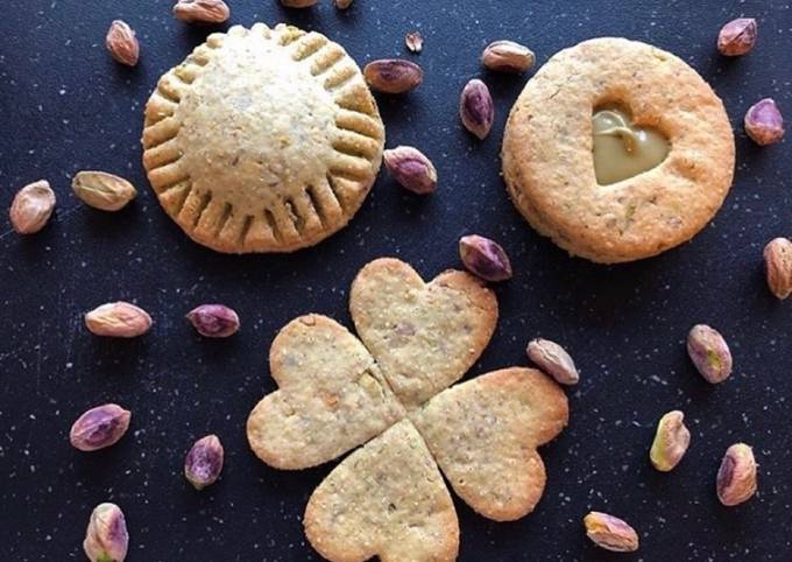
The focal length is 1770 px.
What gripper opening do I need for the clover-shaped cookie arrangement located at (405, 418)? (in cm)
about 7.4 cm
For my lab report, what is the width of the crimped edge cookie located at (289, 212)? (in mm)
about 64 mm
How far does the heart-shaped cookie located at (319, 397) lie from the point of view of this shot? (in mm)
about 475 mm
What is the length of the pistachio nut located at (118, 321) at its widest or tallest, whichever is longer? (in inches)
about 0.7 in
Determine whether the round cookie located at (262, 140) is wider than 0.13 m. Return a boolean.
false
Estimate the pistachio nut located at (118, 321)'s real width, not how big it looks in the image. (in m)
about 0.010 m
